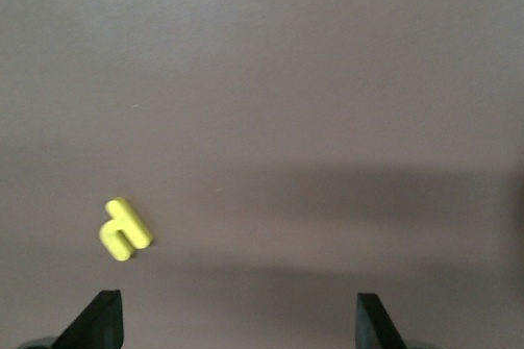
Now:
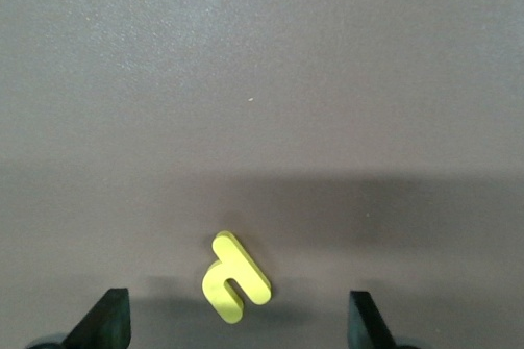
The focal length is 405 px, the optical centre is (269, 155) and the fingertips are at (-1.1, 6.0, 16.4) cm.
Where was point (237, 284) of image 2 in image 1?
[126, 233]
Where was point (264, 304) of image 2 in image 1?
[145, 248]
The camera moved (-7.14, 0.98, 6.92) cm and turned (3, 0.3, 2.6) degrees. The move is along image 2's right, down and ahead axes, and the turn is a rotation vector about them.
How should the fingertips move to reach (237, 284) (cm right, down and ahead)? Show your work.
In image 1: (126, 233)
Lens distortion: small
Without the rotation = (126, 233) rotated by (-3, -0.3, -2.6) degrees = (126, 262)
Shift in x = 126 - 237 = -111 px
Pixels from centre = 126 - 269 = -143 px
Depth = (focal length * move right - pixels from centre * move ahead) / shift = (405 * (-7.14) - (-143) * 6.92) / (-111) = (-2891.7 - (-989.56)) / (-111) = -1902.14 / (-111) = 17.1 cm
Right of the camera = (x - centre x) * depth / focal length = (237 - 269) * 17.1 / 405 = -1.4 cm
Down from the camera = (y - centre y) * depth / focal length = (284 - 155) * 17.1 / 405 = 5.4 cm
From the fingertips = (right, down, depth) - fingertips = (-1.4, 5.4, 17.1) - (-1.1, 6.0, 16.4) = (-0.3, -0.6, 0.7) cm
Between the fingers? maybe
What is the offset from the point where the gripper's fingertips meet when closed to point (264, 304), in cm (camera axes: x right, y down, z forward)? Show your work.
In image 1: (145, 248)
Lens distortion: small
Without the rotation = (145, 248) rotated by (-3, -0.3, -2.6) degrees = (146, 276)
Shift in x = 146 - 264 = -118 px
Pixels from centre = 146 - 269 = -123 px
Depth = (focal length * move right - pixels from centre * move ahead) / shift = (405 * (-7.14) - (-123) * 6.92) / (-118) = (-2891.7 - (-851.16)) / (-118) = -2040.54 / (-118) = 17.3 cm
Right of the camera = (x - centre x) * depth / focal length = (264 - 269) * 17.3 / 405 = -0.2 cm
Down from the camera = (y - centre y) * depth / focal length = (304 - 155) * 17.3 / 405 = 6.4 cm
From the fingertips = (right, down, depth) - fingertips = (-0.2, 6.4, 17.3) - (-1.1, 6.0, 16.4) = (0.9, 0.4, 0.9) cm
Between the fingers? maybe
